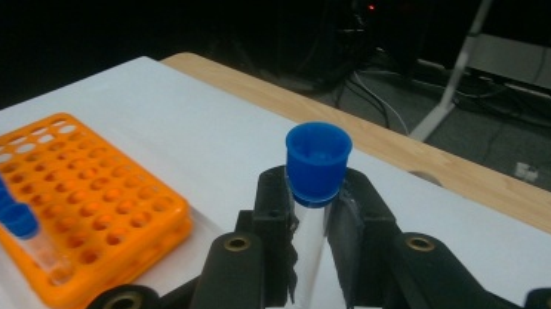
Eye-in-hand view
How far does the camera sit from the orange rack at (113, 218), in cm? 27.2 centimetres
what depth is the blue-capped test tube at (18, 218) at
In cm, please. 18.6 centimetres
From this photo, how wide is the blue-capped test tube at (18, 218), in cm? 1.7 centimetres
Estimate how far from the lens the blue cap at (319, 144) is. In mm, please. 74 millimetres
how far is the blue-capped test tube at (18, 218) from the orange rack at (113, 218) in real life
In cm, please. 8.7 centimetres
